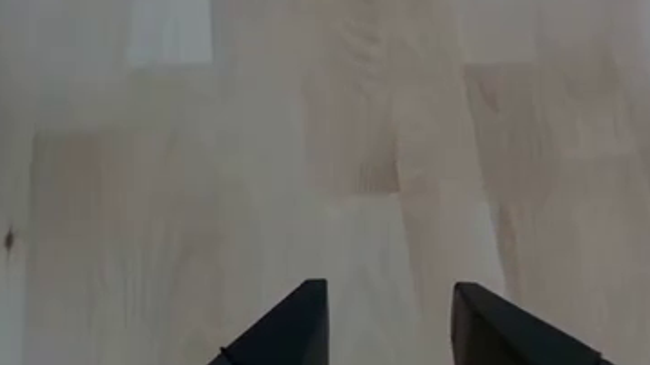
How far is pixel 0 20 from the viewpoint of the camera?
29.8 cm

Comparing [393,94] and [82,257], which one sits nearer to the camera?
[82,257]

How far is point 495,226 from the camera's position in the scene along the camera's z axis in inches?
11.09

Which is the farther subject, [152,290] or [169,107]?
[169,107]

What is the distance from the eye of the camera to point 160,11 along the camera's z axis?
307 millimetres

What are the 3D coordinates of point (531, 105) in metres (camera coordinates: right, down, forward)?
(0.107, -0.040, 0.305)

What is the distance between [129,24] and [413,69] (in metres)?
0.15

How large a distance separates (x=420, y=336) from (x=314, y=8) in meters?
0.18

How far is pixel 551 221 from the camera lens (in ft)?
0.93

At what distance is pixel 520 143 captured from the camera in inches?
11.70

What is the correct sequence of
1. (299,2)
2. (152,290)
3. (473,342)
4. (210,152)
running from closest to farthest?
(473,342) < (152,290) < (210,152) < (299,2)

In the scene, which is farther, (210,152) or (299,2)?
(299,2)

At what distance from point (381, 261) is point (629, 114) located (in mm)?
157

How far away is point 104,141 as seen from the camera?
0.28 meters

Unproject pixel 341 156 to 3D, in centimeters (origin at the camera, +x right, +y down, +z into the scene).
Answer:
(0.8, -1.3, 28.8)

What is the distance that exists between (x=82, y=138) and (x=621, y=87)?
10.93 inches

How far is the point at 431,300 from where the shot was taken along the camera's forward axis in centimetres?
26.8

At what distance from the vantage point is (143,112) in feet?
0.94

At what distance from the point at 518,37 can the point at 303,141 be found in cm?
13.3

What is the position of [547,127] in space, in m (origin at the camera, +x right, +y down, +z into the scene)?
(0.115, -0.028, 0.301)

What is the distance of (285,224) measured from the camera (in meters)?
0.27

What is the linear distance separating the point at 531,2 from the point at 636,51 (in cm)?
6.3

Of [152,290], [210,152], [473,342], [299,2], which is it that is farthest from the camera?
[299,2]
